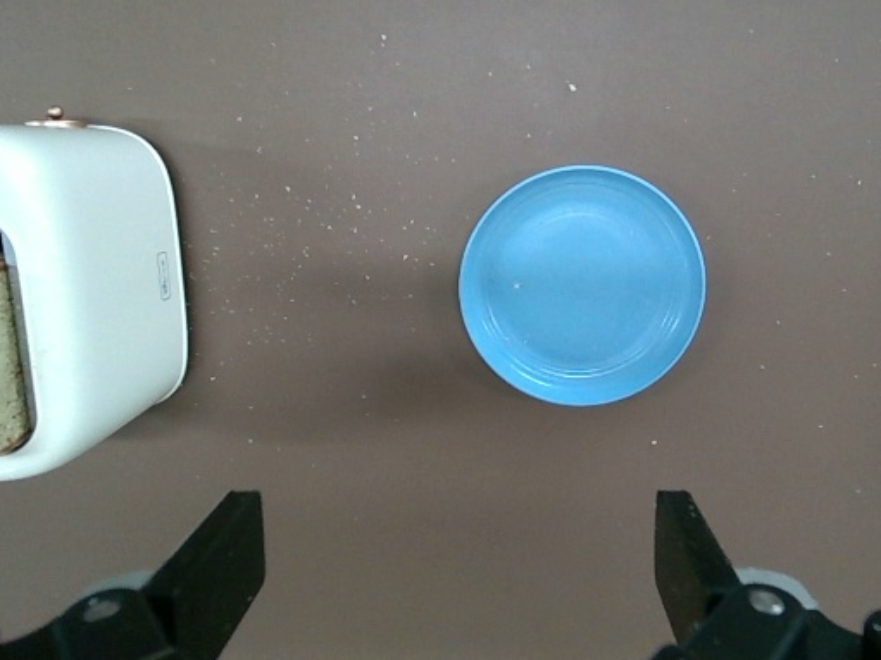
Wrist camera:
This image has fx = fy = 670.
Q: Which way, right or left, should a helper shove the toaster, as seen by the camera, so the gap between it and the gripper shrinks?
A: right
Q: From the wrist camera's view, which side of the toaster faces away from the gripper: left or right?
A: left
